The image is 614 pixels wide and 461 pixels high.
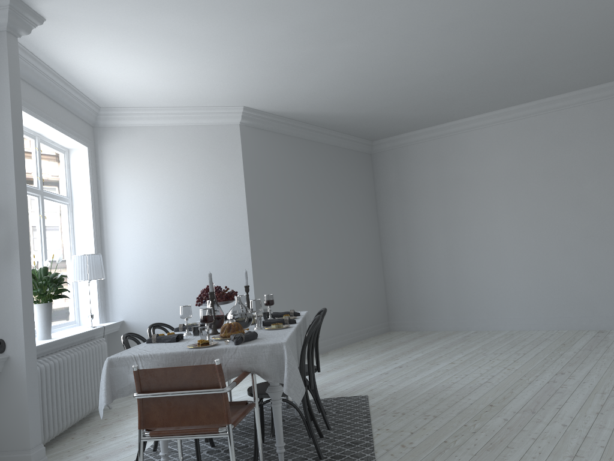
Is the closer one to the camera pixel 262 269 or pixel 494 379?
pixel 494 379

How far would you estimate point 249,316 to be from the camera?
12.8 ft

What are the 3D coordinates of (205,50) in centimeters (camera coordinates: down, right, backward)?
(-168, -94, -496)

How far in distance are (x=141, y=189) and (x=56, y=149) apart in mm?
1029

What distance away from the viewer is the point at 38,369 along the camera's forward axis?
409 cm

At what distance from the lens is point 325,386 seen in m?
5.55

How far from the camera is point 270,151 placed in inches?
286

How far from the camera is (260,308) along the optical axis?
149 inches

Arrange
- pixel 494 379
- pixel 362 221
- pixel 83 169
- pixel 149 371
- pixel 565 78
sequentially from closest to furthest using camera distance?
1. pixel 149 371
2. pixel 494 379
3. pixel 83 169
4. pixel 565 78
5. pixel 362 221

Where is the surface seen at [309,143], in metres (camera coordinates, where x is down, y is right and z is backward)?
(-1.31, 0.03, -8.03)

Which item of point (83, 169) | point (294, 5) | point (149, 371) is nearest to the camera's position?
point (149, 371)

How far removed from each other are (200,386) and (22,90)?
351 centimetres

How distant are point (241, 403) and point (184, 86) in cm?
387

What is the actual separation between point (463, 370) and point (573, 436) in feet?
7.38

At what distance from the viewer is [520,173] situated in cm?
803

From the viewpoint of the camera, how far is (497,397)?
452 cm

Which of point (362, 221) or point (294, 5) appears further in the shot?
point (362, 221)

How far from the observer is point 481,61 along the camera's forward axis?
5947 mm

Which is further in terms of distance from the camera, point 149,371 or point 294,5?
point 294,5

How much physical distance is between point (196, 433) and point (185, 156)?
4492mm

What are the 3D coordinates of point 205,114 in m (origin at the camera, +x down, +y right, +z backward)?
(-1.45, -1.26, -6.64)

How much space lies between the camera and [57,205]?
5832 mm

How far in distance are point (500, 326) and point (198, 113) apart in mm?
5462
